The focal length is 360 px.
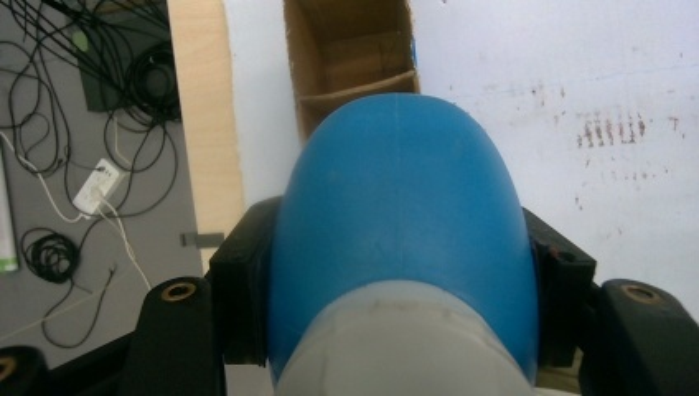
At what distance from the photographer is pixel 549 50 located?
410 mm

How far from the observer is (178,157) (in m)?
1.21

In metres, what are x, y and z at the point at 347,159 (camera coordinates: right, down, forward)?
(-0.001, -0.009, 0.082)

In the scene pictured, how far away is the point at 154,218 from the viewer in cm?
124.8

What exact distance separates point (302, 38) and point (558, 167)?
1.056 ft

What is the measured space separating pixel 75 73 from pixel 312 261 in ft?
5.18

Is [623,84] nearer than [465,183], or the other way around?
[465,183]

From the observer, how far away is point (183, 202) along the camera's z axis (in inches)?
48.15

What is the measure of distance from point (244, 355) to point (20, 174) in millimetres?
1732

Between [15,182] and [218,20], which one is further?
[15,182]

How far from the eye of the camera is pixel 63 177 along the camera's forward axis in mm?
1290

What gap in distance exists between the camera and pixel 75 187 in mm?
1286

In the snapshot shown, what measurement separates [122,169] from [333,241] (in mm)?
1420

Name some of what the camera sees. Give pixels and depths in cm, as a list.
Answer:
- blue bottle (404, 240): 7.1 cm

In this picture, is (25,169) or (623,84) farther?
(25,169)

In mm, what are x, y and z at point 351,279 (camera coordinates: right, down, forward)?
(0, 16, 69)

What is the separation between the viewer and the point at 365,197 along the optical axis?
7.6cm

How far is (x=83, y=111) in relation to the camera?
1251 mm
